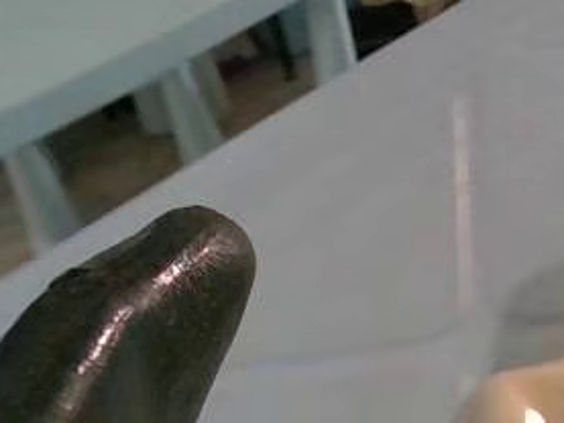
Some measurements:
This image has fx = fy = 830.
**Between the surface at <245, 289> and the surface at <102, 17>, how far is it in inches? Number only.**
34.5

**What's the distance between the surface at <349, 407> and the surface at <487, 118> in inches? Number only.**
3.9

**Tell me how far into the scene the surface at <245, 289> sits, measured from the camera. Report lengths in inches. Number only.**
4.2

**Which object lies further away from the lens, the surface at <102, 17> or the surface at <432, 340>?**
surface at <102, 17>

